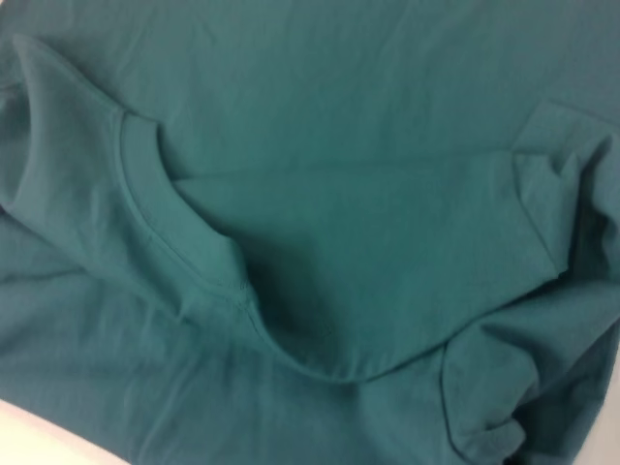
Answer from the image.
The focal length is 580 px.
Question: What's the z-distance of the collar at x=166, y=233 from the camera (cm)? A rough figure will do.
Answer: 35 centimetres.

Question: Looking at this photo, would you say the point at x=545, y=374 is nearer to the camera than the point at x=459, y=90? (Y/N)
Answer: Y.

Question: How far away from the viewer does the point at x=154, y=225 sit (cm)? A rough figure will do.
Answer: 36 centimetres.

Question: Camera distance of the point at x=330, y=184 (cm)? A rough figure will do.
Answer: 31 centimetres.

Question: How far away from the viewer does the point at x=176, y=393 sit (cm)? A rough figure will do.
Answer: 30 centimetres.

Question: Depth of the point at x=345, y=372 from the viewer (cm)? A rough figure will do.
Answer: 27 centimetres.

